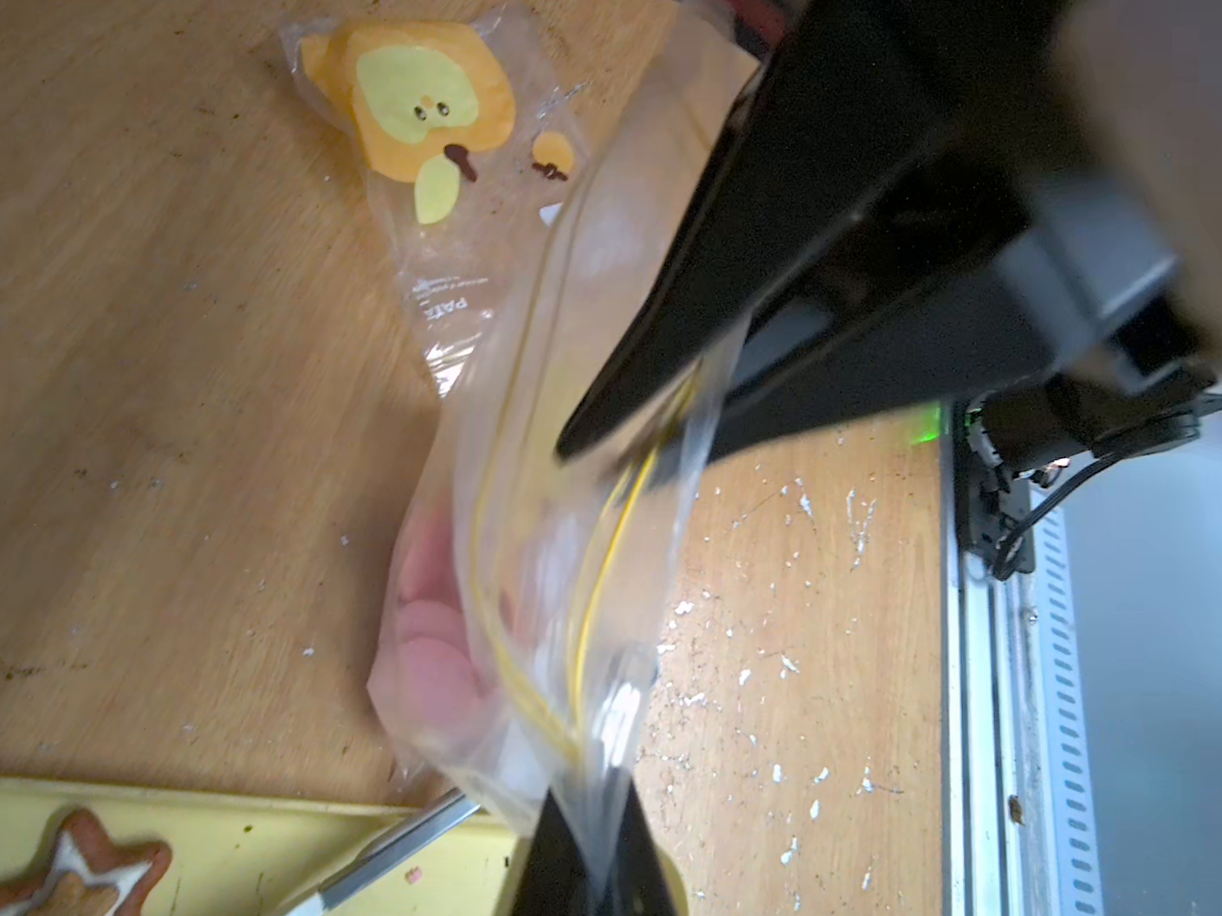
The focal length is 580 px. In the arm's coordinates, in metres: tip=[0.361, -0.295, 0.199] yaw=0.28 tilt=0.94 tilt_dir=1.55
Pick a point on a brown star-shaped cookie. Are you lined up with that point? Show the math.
Brown star-shaped cookie: at (68, 915)
Where the gripper would land if lowered vertically: (426, 764)
Gap right in the picture ≈ -0.112 m
Gap up in the picture ≈ -0.040 m
Picture right, in the arm's axes = (cos(yaw), sin(yaw)) = (cos(0.28), sin(0.28)) = (0.961, 0.276)
Picture up, in the arm's axes = (-sin(yaw), cos(yaw)) = (-0.276, 0.961)
Move = gap right · picture right + gap up · picture up = -0.112 · (0.961, 0.276) + (-0.040) · (-0.276, 0.961) = (-0.097, -0.069) m
New position = tip + move = (0.361, -0.295) + (-0.097, -0.069) = (0.264, -0.364) m
Distance to move = √((-0.097)² + (-0.069)²) = 0.119 m
Lined up (within 0.02 m)? 0.119 ≥ 0.02, so no
